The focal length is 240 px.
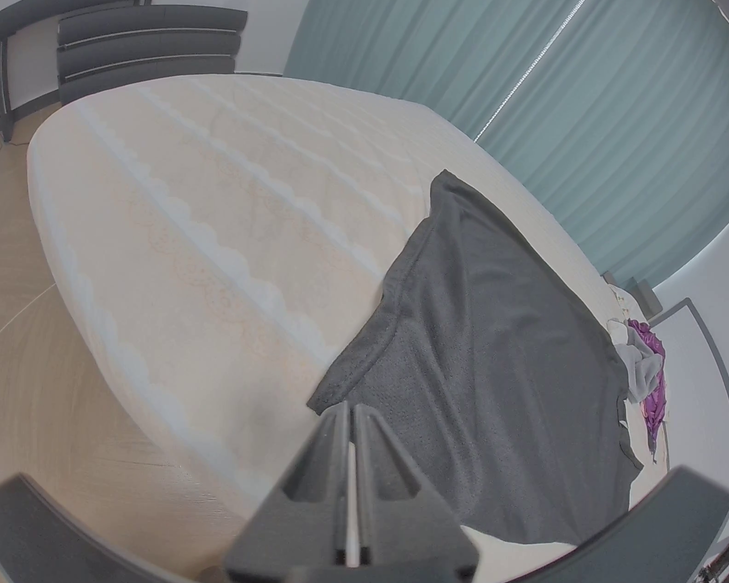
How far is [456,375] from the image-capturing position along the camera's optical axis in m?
0.155

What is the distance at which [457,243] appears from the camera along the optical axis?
24.5cm

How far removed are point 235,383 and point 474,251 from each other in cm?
27.5

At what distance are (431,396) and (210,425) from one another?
0.402ft

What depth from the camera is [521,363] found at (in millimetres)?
203

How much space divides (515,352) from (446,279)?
0.334 feet

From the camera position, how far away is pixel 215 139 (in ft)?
0.583

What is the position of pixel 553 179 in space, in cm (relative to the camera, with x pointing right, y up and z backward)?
(116.1, 67.3, -114.3)

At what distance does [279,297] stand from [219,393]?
0.199 ft

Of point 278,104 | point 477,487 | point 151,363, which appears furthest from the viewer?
point 278,104

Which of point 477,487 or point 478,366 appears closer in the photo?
point 477,487

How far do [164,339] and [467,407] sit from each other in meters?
0.183

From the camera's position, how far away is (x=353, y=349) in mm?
136

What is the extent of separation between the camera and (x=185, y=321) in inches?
4.01

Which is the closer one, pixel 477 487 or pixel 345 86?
pixel 477 487

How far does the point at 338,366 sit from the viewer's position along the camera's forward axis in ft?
0.418

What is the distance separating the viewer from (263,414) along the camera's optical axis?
10.0 centimetres

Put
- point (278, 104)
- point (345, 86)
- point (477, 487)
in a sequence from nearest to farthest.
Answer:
point (477, 487) → point (278, 104) → point (345, 86)

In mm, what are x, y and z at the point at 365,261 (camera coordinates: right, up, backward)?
(1, 23, -181)

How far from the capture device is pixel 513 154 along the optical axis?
1.191 meters

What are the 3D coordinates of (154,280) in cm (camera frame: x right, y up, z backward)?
(-11.3, 0.5, -10.2)

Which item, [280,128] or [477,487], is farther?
[280,128]
